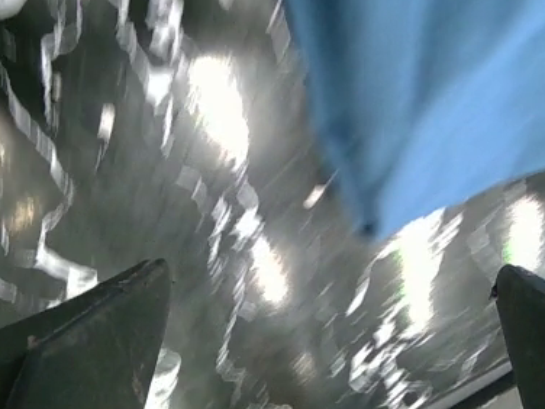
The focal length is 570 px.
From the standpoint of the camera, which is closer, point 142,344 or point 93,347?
point 93,347

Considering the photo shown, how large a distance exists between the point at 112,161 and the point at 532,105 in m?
0.164

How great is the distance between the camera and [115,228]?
0.217m

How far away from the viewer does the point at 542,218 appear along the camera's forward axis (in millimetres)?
314

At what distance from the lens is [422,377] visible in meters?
0.351

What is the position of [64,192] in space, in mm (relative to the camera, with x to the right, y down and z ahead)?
(-70, -4, 202)

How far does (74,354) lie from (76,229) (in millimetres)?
116

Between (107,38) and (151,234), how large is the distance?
76 millimetres

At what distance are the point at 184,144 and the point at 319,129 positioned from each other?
0.052 m

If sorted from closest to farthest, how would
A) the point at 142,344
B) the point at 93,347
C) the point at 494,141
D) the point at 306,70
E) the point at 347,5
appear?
the point at 93,347 → the point at 142,344 → the point at 347,5 → the point at 306,70 → the point at 494,141

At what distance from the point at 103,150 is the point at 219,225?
56 mm

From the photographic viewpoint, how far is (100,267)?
0.732ft

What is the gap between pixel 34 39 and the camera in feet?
0.572

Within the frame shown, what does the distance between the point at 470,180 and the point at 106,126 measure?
153mm

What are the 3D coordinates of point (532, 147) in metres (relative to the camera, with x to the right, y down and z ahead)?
(0.113, -0.025, 0.233)

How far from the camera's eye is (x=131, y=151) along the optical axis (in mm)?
203

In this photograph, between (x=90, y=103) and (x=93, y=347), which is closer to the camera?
(x=93, y=347)

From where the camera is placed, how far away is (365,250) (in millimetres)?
272

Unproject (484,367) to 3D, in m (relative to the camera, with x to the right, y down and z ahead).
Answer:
(0.147, 0.113, 0.376)

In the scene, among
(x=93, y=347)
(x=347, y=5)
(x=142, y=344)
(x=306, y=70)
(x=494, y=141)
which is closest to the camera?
(x=93, y=347)

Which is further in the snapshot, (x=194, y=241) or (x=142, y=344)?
(x=194, y=241)

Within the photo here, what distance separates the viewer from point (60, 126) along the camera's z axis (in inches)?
7.49

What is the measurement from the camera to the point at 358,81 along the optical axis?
0.192 m
